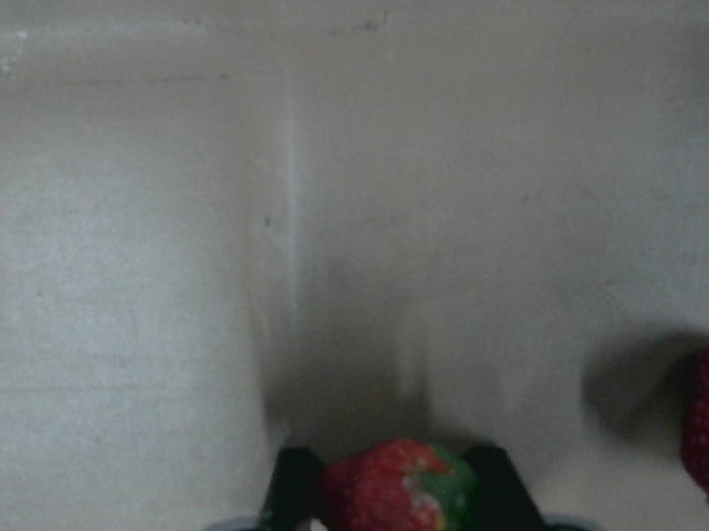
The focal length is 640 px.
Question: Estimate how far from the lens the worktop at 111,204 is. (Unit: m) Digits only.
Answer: 0.133

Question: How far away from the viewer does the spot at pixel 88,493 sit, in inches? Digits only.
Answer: 5.9

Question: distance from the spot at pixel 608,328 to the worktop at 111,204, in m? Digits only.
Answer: 0.112

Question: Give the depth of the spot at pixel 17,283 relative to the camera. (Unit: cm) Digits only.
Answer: 13.7

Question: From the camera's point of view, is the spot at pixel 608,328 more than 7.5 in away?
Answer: no

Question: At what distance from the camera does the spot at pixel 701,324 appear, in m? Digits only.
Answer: 0.145

